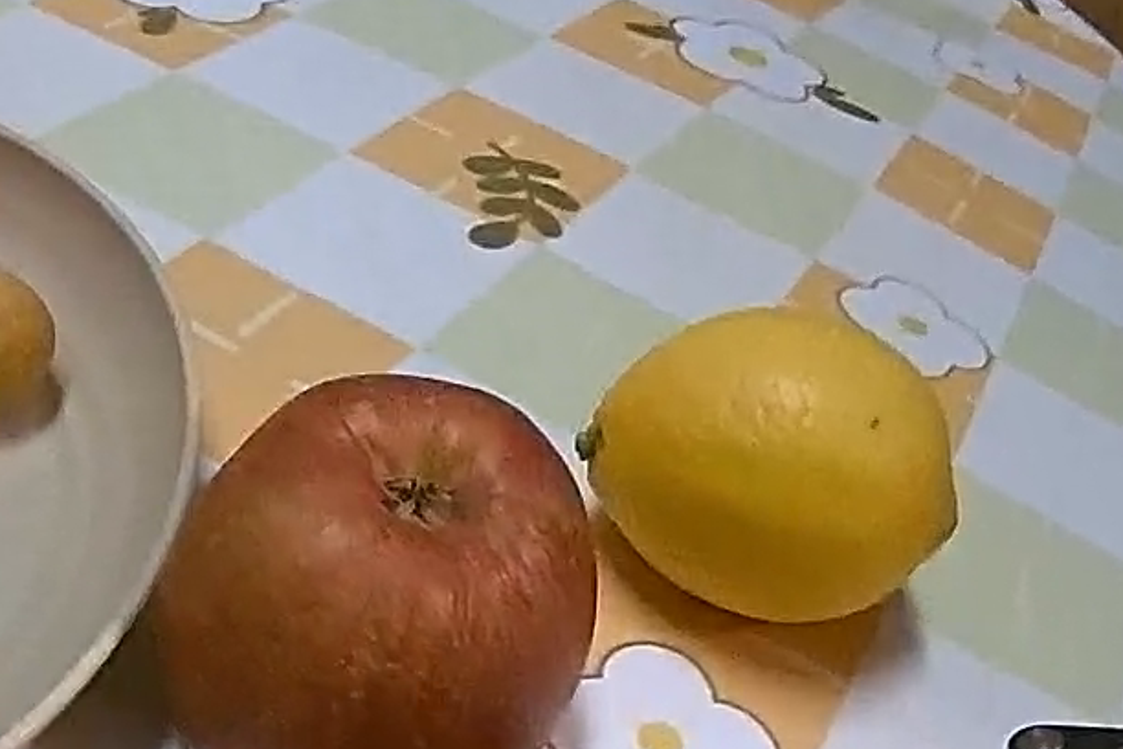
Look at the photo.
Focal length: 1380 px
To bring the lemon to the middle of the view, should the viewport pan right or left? right
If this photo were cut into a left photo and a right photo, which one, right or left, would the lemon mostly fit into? right
